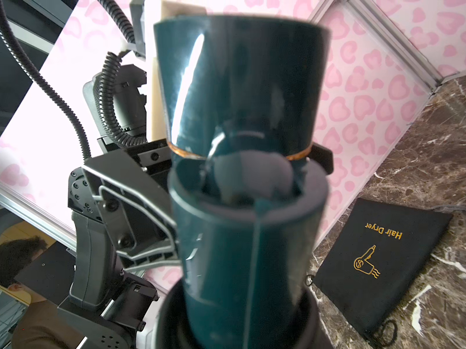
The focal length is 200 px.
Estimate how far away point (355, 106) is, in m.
0.615
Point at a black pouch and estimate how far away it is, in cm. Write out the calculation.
Pixel: (390, 235)
Edge pixels: (348, 321), (401, 206)
Size in the image = sqrt((401 - 348)**2 + (321 - 206)**2) = 127 px
Physical size ~ 24.8 cm
Depth = focal length * physical size / size in the image = 200 * 24.8 / 127 = 39.1 cm
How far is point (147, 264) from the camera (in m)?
0.105
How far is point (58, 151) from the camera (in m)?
0.586
